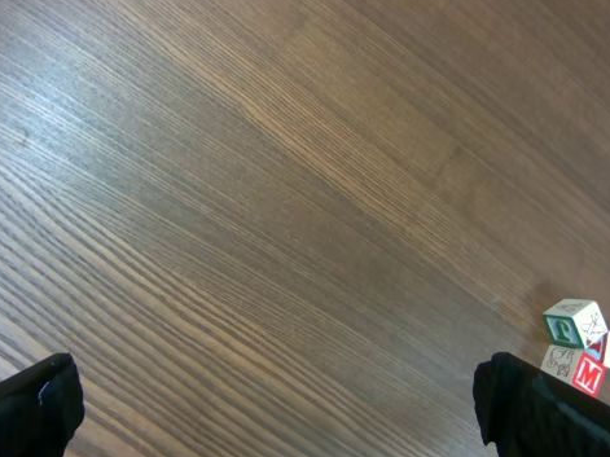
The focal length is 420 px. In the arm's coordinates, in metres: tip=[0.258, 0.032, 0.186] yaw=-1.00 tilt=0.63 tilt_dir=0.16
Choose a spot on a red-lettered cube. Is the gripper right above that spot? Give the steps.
Red-lettered cube: pixel (573, 367)
Where the gripper would land: (200, 308)
Error right in the image ≈ 0.297 m
Error up in the image ≈ -0.050 m
Image right, in the arm's axes = (cos(yaw), sin(yaw)) = (cos(-1.00), sin(-1.00)) = (0.540, -0.841)
Image up, in the arm's axes = (-sin(yaw), cos(yaw)) = (0.841, 0.540)
Move = error right × image right + error up × image up = 0.297 × (0.540, -0.841) + (-0.050) × (0.841, 0.540) = (0.118, -0.277) m
Goal = tip + move = (0.258, 0.032) + (0.118, -0.277) = (0.376, -0.245) m
Length of the move = √(0.118² + (-0.277)²) = 0.301 m
Lined up (within 0.02 m)? 0.301 ≥ 0.02, so no
